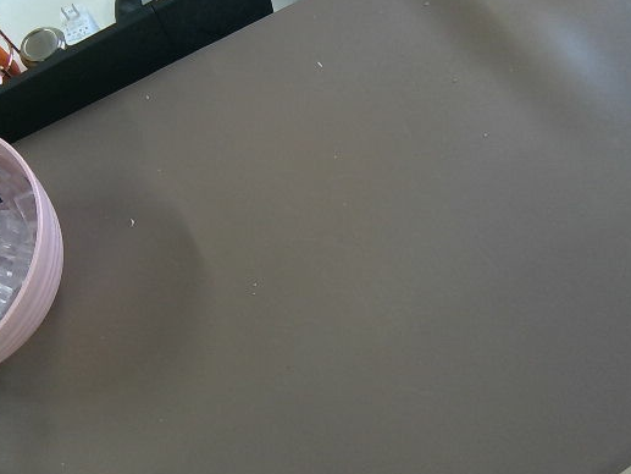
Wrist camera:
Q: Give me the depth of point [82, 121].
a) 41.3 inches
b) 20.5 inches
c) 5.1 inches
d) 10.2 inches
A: b) 20.5 inches
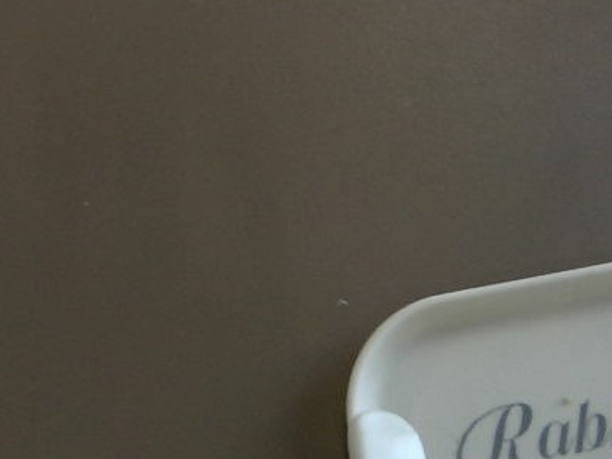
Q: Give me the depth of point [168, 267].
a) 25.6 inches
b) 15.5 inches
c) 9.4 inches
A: c) 9.4 inches
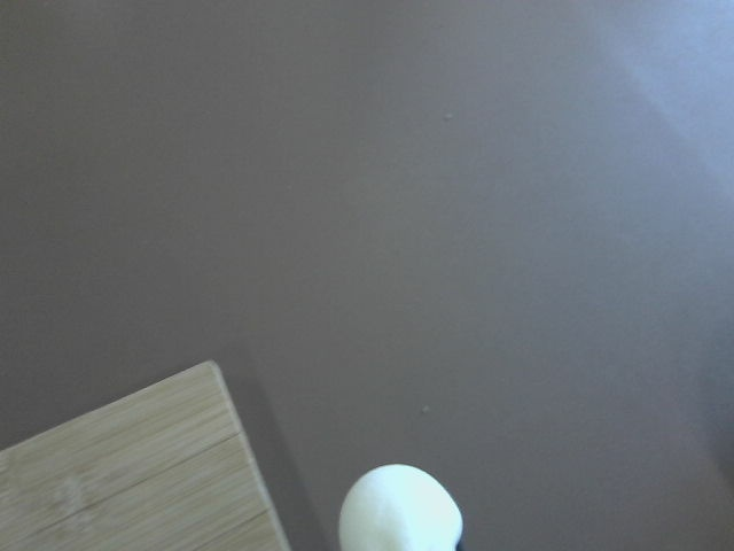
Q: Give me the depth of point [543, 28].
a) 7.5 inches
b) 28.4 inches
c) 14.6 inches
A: c) 14.6 inches
